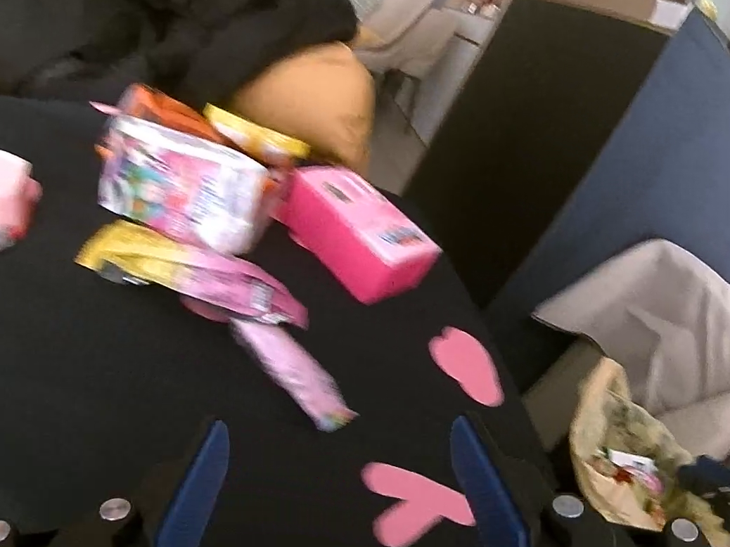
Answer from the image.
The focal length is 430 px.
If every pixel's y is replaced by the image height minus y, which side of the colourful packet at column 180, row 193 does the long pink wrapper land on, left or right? right
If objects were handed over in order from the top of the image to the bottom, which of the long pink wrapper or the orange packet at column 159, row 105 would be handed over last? the long pink wrapper
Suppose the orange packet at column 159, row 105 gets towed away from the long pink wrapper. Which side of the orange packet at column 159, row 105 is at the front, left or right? left
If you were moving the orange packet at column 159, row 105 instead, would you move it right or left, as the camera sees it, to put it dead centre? right
